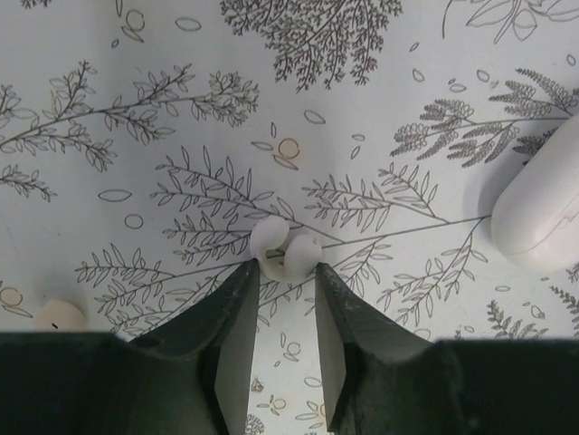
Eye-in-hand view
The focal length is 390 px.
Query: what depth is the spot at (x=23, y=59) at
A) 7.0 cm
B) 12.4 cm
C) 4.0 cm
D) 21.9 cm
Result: B)
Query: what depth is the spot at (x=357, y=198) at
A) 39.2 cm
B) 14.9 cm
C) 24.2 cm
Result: B)
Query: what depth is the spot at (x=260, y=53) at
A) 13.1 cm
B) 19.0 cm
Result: A)
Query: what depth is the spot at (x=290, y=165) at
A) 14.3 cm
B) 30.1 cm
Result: A)
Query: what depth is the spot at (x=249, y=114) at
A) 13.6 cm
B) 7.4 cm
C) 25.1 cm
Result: A)
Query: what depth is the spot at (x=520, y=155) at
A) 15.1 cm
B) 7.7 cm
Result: A)
